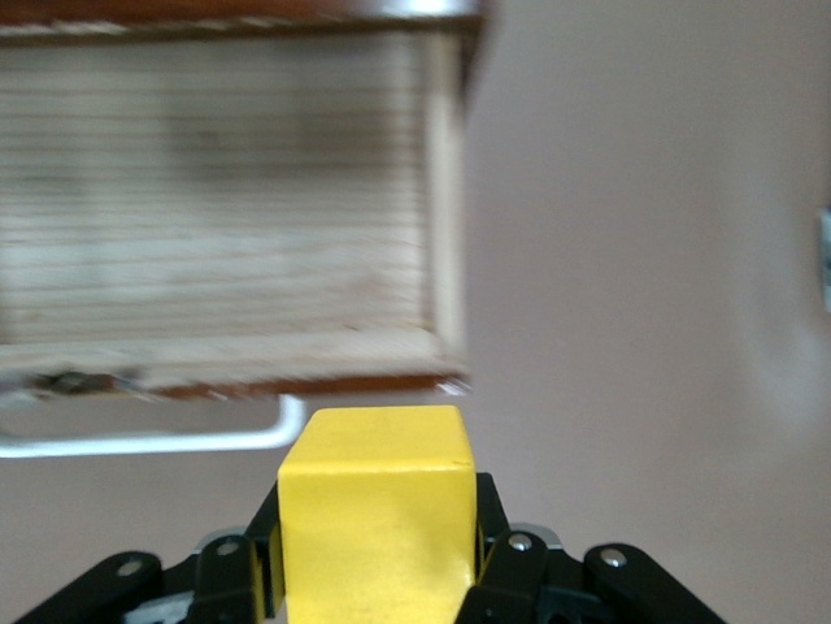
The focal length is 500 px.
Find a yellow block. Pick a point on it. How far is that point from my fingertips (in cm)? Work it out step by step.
Where the fingertips would meet: pixel (385, 497), depth ≈ 16.4 cm
Yellow block: pixel (377, 481), depth ≈ 12.7 cm
Forward = object depth − fingertip depth = 12.7 − 16.4 = -3.7 cm
Right of the fingertips ≈ 0.0 cm
Down from the fingertips ≈ -1.7 cm
Total distance = √(forward² + right² + down²) = √((-3.7)² + 0.0² + (-1.7)²) = 4.1 cm
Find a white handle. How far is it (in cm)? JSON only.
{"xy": [16, 447], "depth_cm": 24.9}
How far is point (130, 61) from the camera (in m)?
0.267
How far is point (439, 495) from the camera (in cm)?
12.6
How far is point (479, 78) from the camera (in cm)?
39.3
